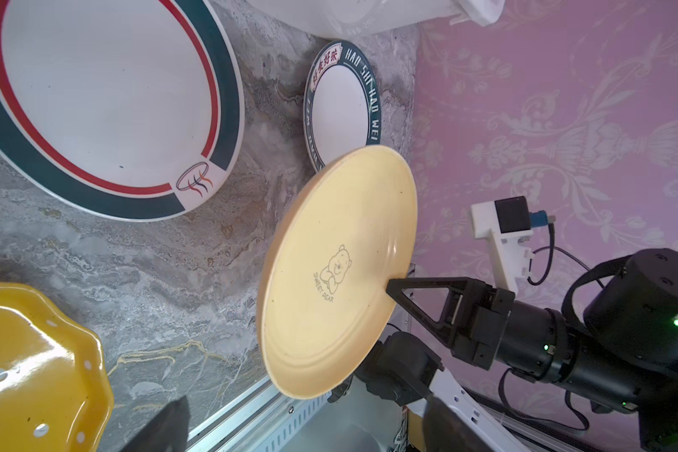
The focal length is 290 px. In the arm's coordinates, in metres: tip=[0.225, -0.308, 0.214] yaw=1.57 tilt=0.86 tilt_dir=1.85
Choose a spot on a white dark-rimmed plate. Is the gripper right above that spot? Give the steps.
White dark-rimmed plate: pixel (341, 98)
Where the gripper would land: (107, 273)
Gap right in the picture ≈ 0.296 m
Gap up in the picture ≈ 0.164 m
Picture right, in the arm's axes = (cos(yaw), sin(yaw)) = (cos(1.57), sin(1.57)) = (0.001, 1.000)
Picture up, in the arm's axes = (-sin(yaw), cos(yaw)) = (-1.000, 0.001)
Move = gap right * picture right + gap up * picture up = 0.296 * (0.001, 1.000) + 0.164 * (-1.000, 0.001) = (-0.164, 0.296) m
Goal = tip + move = (0.225, -0.308) + (-0.164, 0.296) = (0.061, -0.012) m
Length of the move = sqrt((-0.164)^2 + 0.296^2) = 0.338 m
Lined up (within 0.02 m)? 0.338 >= 0.02, so no
